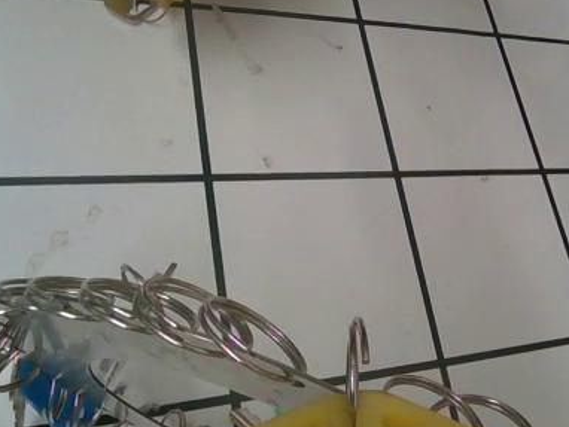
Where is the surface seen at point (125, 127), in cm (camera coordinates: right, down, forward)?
(-7.2, -3.9, 27.6)

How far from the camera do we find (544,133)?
35.2cm

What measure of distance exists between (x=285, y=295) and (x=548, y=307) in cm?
14.7

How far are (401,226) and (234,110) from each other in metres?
0.102

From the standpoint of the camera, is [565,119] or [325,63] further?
[565,119]

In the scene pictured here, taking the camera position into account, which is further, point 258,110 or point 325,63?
point 325,63

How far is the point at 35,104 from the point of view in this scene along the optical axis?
0.879ft

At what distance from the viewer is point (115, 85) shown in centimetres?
28.2

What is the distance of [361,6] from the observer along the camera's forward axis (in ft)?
1.140

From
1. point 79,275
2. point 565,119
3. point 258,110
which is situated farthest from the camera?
point 565,119

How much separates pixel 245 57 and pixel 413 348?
17.0cm

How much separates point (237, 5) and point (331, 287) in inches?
6.38

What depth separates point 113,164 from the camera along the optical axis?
0.877ft

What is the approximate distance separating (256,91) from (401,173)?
0.284ft

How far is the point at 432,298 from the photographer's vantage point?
0.286 metres

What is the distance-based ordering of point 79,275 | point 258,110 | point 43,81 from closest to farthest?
1. point 79,275
2. point 43,81
3. point 258,110

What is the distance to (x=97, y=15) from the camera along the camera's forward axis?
29.4 centimetres

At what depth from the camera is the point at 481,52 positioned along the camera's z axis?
363 millimetres

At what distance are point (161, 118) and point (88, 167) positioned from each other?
41 millimetres

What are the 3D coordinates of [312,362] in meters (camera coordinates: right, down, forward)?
(0.012, 0.065, 0.258)

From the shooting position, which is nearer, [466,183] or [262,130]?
[262,130]

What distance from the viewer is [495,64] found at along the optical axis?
36.2 centimetres

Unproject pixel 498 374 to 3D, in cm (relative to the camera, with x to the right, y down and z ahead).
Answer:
(10.5, 7.9, 28.0)
